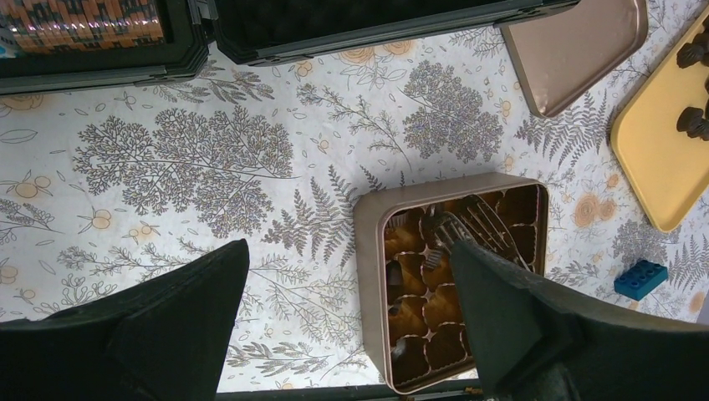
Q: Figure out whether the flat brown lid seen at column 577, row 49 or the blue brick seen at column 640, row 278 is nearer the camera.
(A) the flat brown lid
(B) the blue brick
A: A
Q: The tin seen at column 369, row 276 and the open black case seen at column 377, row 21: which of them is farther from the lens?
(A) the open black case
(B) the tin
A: B
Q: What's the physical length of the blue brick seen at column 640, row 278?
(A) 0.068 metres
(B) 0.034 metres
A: A
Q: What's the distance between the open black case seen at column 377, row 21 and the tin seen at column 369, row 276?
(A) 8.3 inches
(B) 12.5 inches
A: A
